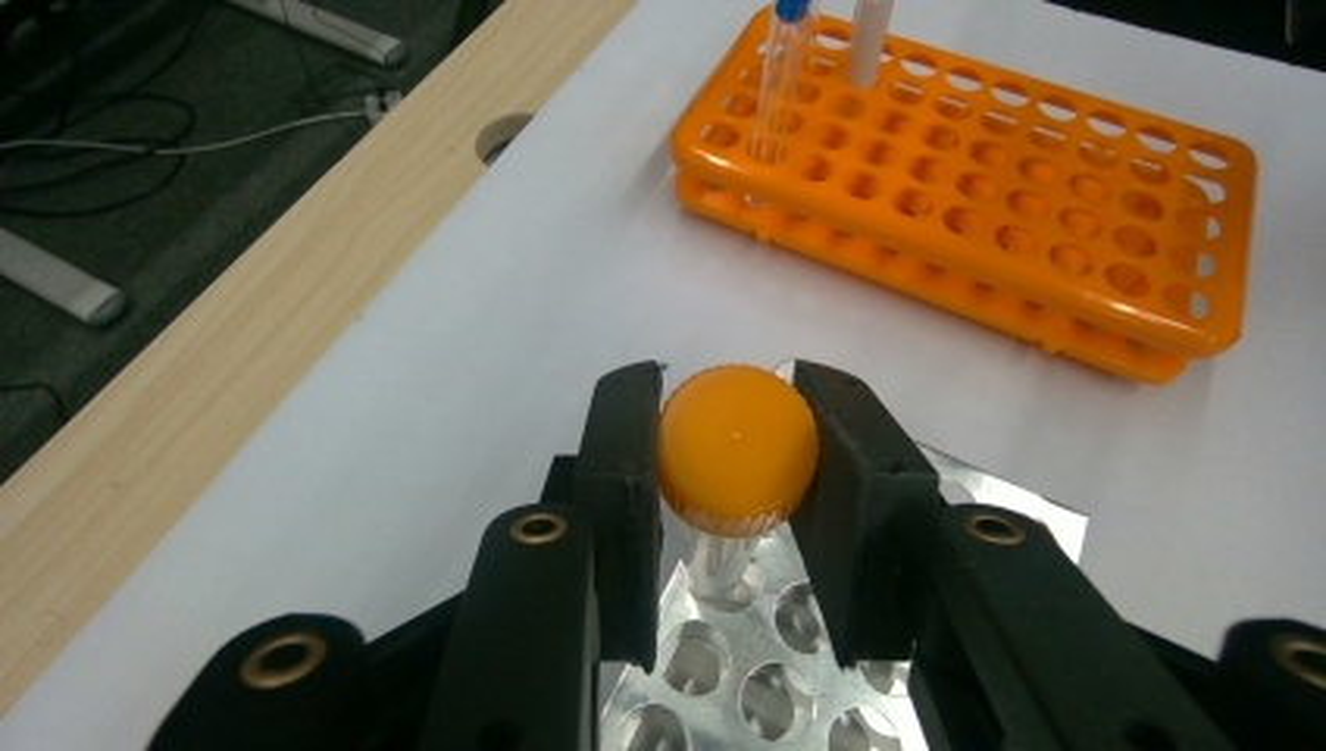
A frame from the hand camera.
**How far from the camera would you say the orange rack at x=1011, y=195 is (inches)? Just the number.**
11.5

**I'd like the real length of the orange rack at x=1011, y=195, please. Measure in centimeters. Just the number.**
24.4

